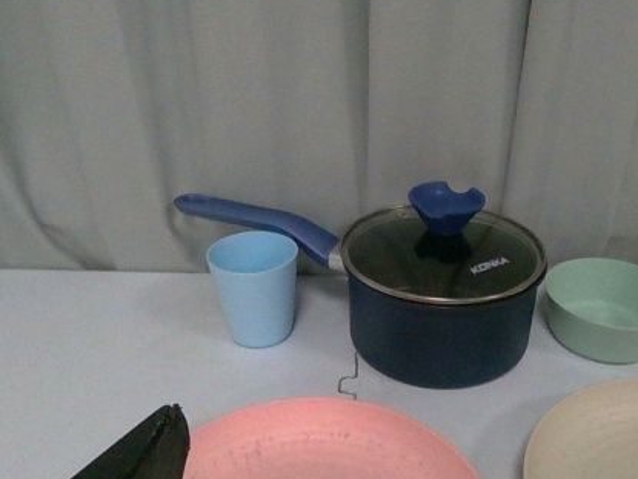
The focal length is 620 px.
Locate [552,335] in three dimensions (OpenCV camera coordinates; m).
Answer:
(0.215, 0.088, 0.545)

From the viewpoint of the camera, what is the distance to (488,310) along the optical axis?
447mm

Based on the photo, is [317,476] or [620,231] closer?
[317,476]

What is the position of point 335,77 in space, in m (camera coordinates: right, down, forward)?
(0.015, -0.136, 0.529)

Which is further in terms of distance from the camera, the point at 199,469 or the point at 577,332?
the point at 577,332

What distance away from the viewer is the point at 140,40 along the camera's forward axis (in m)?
0.529

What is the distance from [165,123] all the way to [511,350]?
1.191 ft

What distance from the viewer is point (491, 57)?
1.652ft

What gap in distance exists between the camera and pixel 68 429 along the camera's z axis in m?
0.472

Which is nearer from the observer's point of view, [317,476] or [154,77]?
[317,476]

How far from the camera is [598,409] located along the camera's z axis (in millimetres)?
431

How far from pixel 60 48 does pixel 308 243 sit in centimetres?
25.8

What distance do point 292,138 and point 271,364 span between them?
20.1 cm

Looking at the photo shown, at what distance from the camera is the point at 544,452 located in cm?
39.5

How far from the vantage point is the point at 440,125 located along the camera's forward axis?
0.541 meters

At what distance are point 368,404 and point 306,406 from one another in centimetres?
4.4

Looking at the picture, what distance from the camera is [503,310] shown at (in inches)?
17.90

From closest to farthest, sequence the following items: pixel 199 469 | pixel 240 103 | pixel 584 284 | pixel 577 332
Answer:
1. pixel 199 469
2. pixel 577 332
3. pixel 240 103
4. pixel 584 284

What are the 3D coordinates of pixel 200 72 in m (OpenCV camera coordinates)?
(-0.098, -0.139, 0.534)

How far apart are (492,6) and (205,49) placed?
0.234 metres

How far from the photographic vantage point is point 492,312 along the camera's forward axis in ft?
1.471

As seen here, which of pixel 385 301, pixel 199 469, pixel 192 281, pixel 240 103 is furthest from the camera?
pixel 192 281

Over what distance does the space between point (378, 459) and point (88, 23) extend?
16.07 inches
